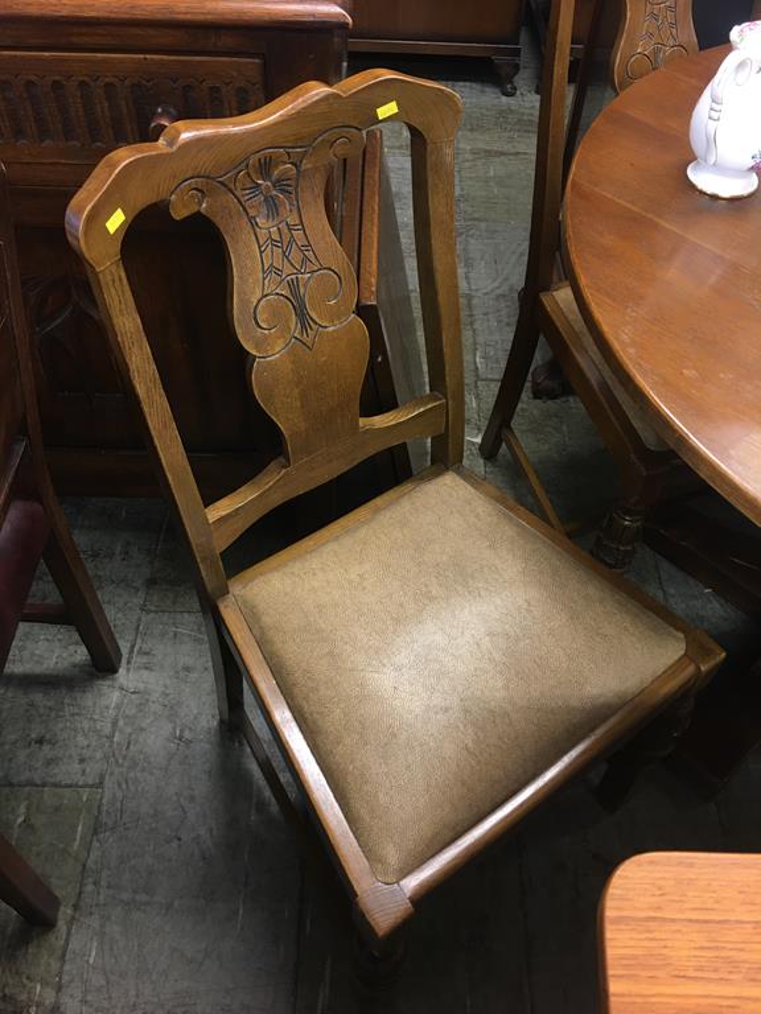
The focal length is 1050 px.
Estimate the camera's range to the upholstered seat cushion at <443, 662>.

Depth: 43.2 in.

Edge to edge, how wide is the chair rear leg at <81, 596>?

About 1.6 in, judging by the image.

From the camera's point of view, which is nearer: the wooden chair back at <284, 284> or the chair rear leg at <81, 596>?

The wooden chair back is closest.

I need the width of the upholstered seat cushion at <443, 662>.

It measures about 16.5 in.

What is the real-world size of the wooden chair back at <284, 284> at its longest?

I make the wooden chair back at <284, 284> about 19.4 in.

